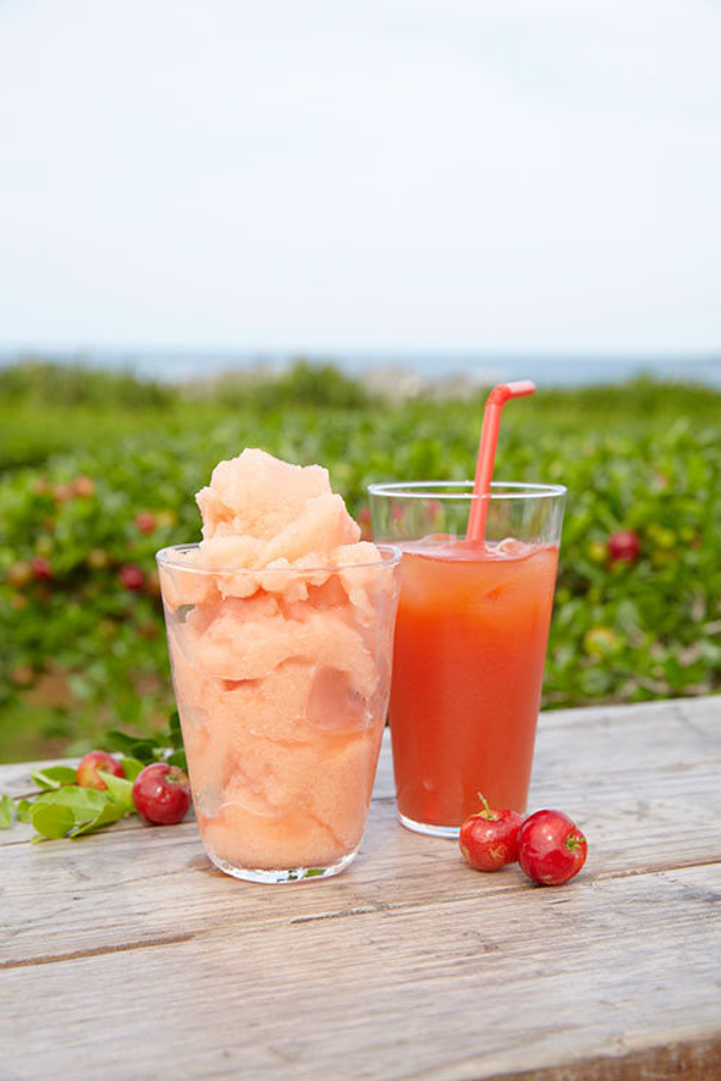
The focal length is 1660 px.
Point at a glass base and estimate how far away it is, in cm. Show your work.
Position in the image: (280, 871)
Edge pixels: (211, 862), (352, 861)
Apparent size = √((352 - 211)² + (862 - 861)²) = 141 px
Actual size ≈ 4.8 cm
Depth = focal length × actual size / apparent size = 1660 × 4.8 / 141 = 56.5 cm
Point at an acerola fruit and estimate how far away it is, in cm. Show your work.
Position in the image: (551, 848)
Edge pixels: (541, 810), (560, 884)
Apparent size = √((560 - 541)² + (884 - 810)²) = 76 px
Actual size ≈ 2.5 cm
Depth = focal length × actual size / apparent size = 1660 × 2.5 / 76 = 54.6 cm
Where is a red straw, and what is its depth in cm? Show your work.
Position in the image: (491, 453)
Edge pixels: (469, 539), (508, 384)
Apparent size = √((508 - 469)² + (539 - 384)²) = 160 px
Actual size ≈ 5.8 cm
Depth = focal length × actual size / apparent size = 1660 × 5.8 / 160 = 60.2 cm
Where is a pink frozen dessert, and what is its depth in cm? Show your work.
Position in the image: (280, 666)
Edge pixels: (268, 456), (286, 879)
Apparent size = √((286 - 268)² + (879 - 456)²) = 423 px
Actual size ≈ 14.0 cm
Depth = focal length × actual size / apparent size = 1660 × 14.0 / 423 = 54.9 cm
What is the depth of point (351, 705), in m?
0.556
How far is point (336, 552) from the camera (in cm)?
55.0
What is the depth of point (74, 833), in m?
0.599
